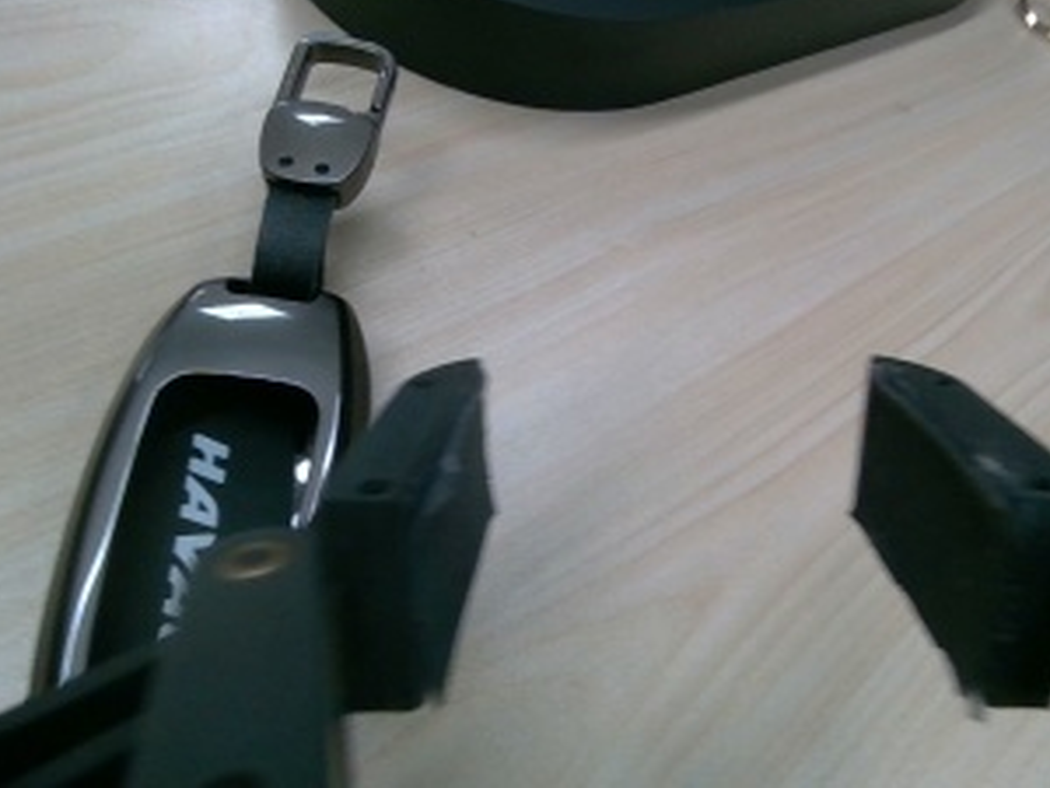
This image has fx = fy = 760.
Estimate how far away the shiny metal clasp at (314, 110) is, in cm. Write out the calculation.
Physical size: about 2.0 cm
Endpoints: (276, 98), (379, 132)
Size in pixels = sqrt((379 - 276)^2 + (132 - 98)^2) = 108 px
Distance = focal length * physical size / size in pixels = 760 * 2.0 / 108 = 14.1 cm
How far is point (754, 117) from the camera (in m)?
0.226
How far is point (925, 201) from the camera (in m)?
0.228
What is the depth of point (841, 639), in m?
0.152
